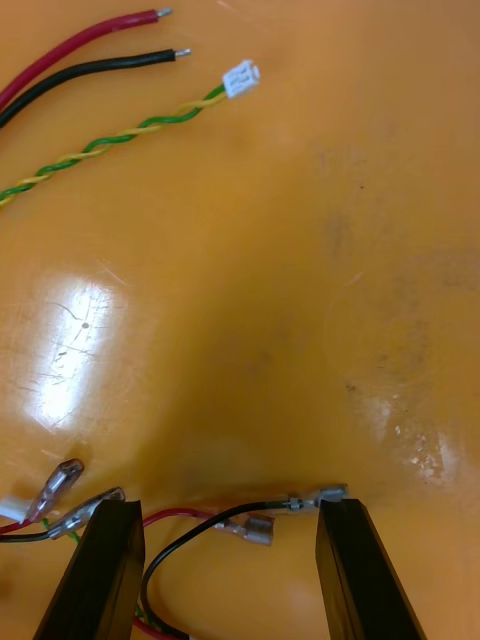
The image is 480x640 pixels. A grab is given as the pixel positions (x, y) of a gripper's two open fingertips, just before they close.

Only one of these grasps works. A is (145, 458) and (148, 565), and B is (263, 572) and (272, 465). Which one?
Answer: B

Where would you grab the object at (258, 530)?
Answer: [[248, 580], [275, 456]]

